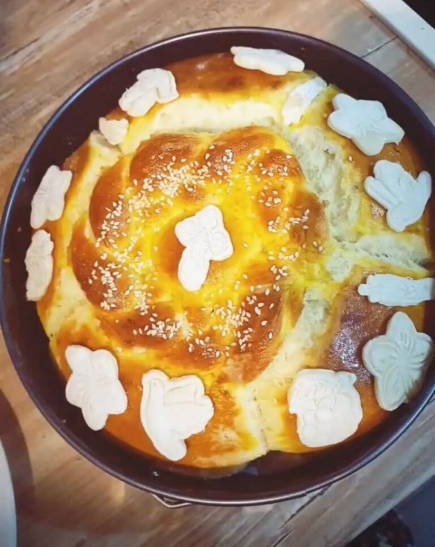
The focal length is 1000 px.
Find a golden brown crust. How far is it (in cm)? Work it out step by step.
Position in the image: (239, 286)
Edges: (196, 59), (236, 465)
Size in the image = sqrt((236 - 196)**2 + (465 - 59)**2) = 408 px
Physical size ~ 23.5 cm
Distance from the camera = focal length * physical size / size in the image = 1000 * 23.5 / 408 = 57.6 cm
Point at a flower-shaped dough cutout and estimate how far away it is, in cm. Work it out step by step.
Position in the image: (173, 411)
Edges: (173, 378), (174, 461)
Size in the image = sqrt((174 - 173)**2 + (461 - 378)**2) = 83 px
Physical size ~ 4.8 cm
Distance from the camera = focal length * physical size / size in the image = 1000 * 4.8 / 83 = 57.8 cm
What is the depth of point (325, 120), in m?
0.607
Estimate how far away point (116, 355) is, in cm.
59.1
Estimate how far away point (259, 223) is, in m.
0.569
